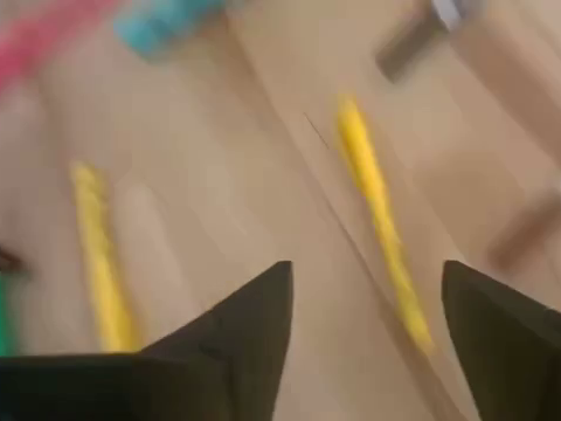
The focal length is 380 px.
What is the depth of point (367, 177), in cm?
20.8
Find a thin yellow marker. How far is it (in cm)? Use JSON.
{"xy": [381, 222], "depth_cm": 20.2}
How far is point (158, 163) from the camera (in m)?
0.234
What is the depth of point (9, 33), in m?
0.275
